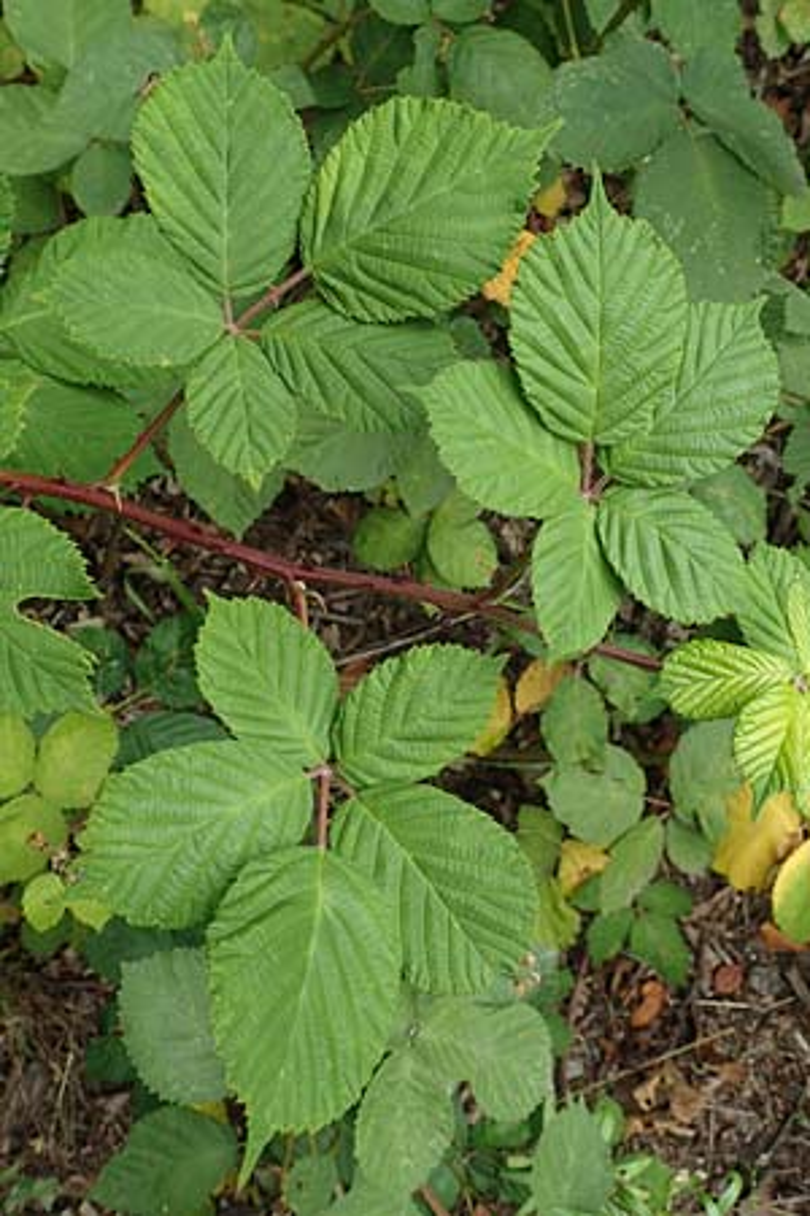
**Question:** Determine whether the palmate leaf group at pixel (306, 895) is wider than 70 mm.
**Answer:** yes

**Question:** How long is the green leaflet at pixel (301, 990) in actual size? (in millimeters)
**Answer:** 105 mm

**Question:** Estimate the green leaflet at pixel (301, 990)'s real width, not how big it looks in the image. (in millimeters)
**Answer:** 58 mm

